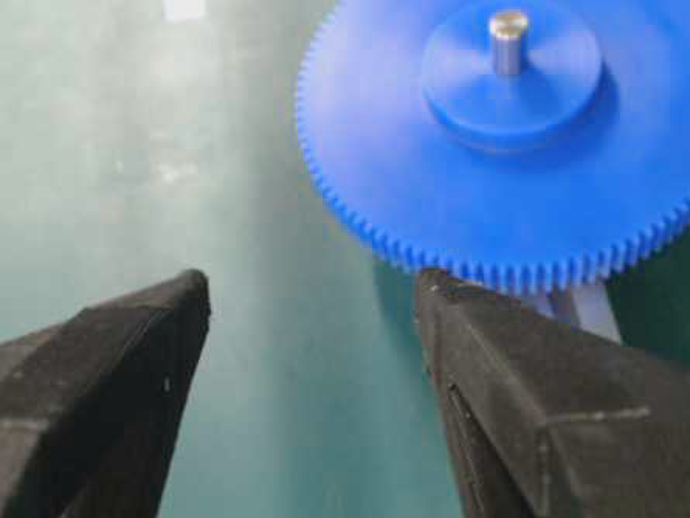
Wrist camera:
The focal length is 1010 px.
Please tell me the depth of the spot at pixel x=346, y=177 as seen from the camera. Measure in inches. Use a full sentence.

From the viewpoint of this photo, the spot at pixel x=346, y=177 is 13.2 inches away.

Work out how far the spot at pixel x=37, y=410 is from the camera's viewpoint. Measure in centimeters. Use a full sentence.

The spot at pixel x=37, y=410 is at a depth of 9.0 centimeters.

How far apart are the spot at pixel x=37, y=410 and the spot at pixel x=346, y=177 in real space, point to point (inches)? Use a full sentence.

The real-world distance between the spot at pixel x=37, y=410 and the spot at pixel x=346, y=177 is approximately 9.9 inches.

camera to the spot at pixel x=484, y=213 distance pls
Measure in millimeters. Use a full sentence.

Looking through the camera, the spot at pixel x=484, y=213 is about 322 millimeters away.

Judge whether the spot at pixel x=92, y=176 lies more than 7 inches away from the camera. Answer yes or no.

yes

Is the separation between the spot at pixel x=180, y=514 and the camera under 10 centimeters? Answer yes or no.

no

